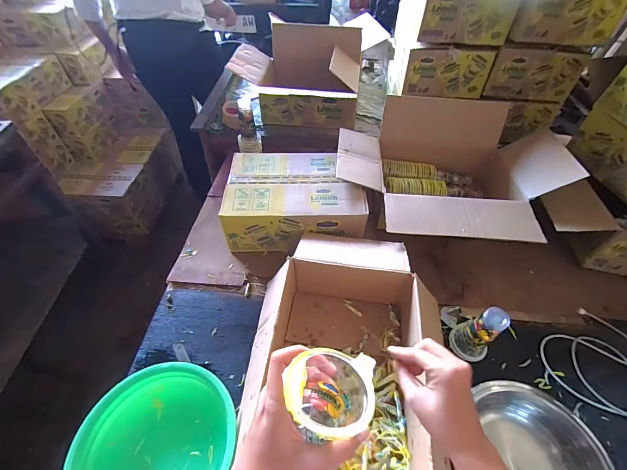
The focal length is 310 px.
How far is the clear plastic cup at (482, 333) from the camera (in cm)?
59.2
